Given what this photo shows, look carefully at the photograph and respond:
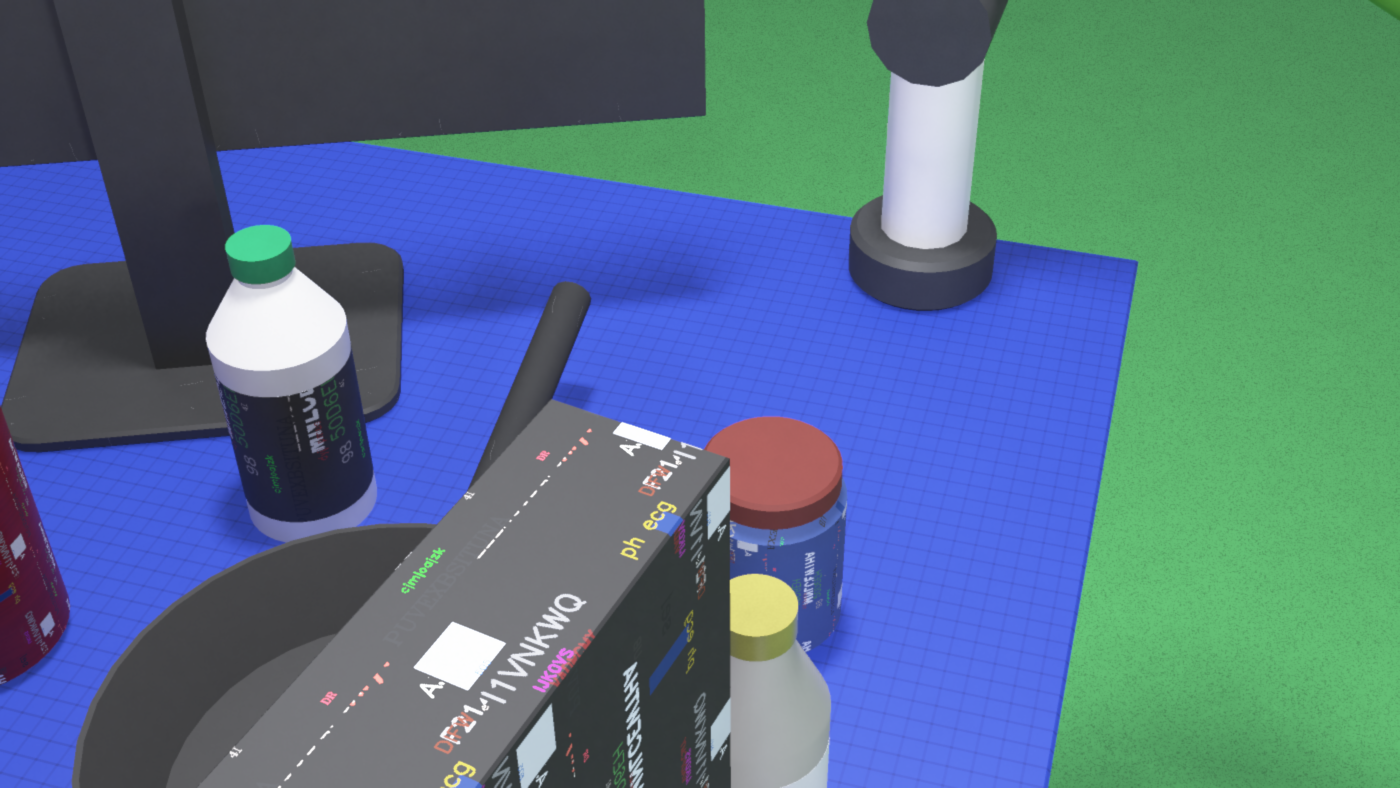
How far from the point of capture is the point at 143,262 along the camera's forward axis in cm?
91.4

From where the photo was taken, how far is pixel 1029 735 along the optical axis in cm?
76.1

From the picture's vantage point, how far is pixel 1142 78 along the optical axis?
2.531 m

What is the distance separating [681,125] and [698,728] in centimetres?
200.4

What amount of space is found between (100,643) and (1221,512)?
4.271ft

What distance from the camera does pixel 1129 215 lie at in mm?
2246

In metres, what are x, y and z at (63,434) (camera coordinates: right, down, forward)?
(-0.345, 0.022, 0.917)

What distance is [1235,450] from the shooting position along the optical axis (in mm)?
1880

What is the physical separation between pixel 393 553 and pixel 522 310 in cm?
24.6

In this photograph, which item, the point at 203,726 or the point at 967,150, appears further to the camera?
the point at 967,150

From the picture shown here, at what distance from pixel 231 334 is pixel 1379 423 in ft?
4.901

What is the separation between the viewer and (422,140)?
2.420 metres

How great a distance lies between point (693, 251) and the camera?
1061 mm

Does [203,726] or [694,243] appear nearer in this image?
[203,726]

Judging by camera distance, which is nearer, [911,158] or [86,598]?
[86,598]

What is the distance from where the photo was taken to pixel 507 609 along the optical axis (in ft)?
1.355

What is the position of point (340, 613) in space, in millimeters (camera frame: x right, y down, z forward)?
(-172, 105, 809)
